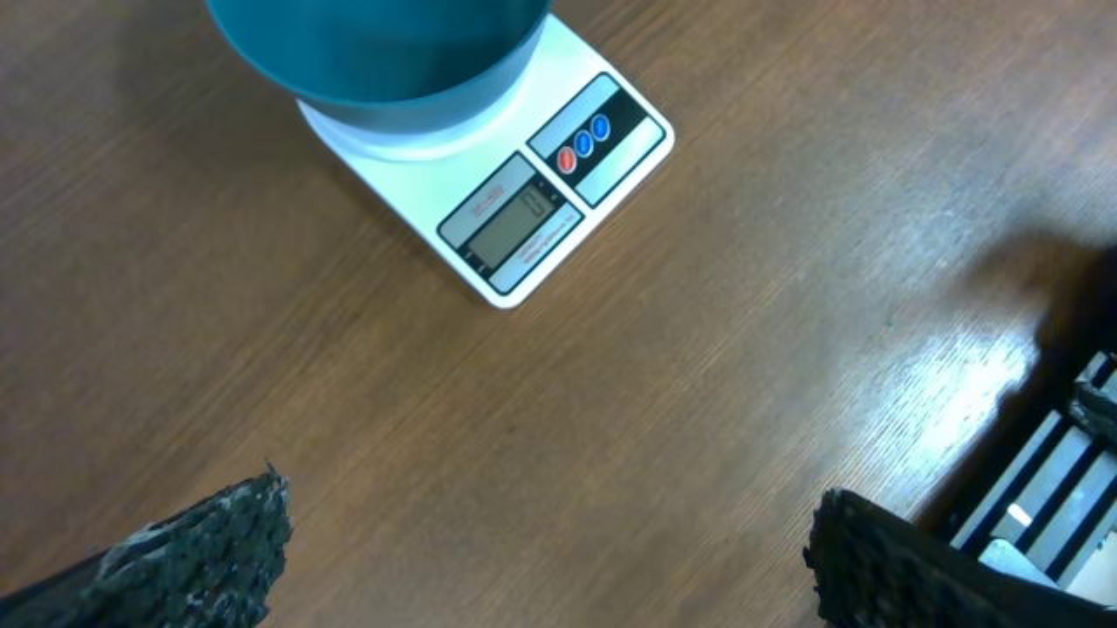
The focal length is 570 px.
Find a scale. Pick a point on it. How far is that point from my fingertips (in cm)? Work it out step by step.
Where the fingertips would meet: at (553, 515), depth ≈ 9.5 cm
Scale: at (507, 184), depth ≈ 32.7 cm
Forward = object depth − fingertip depth = 32.7 − 9.5 = 23.2 cm
Right of the fingertips ≈ -2.9 cm
Down from the fingertips ≈ -10.9 cm
Total distance = √(forward² + right² + down²) = √(23.2² + (-2.9)² + (-10.9)²) = 25.8 cm
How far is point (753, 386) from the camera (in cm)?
33.3
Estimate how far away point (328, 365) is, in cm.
32.6
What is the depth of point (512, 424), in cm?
32.4
